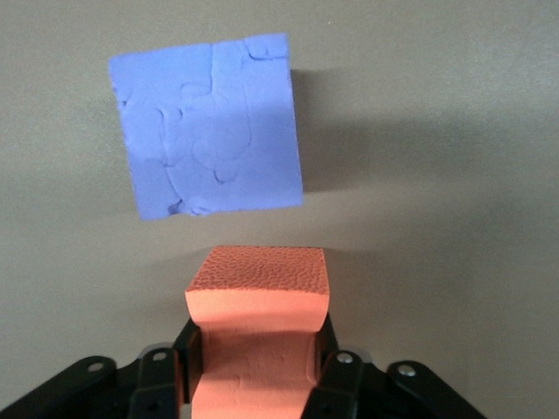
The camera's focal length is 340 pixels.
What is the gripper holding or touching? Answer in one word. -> Block
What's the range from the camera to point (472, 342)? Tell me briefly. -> Around 0.199 m.
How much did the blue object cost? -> Can't tell from the photo
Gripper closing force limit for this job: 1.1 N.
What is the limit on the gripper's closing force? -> 1.1 N
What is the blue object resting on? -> The blue object is resting on a plain grey surface.
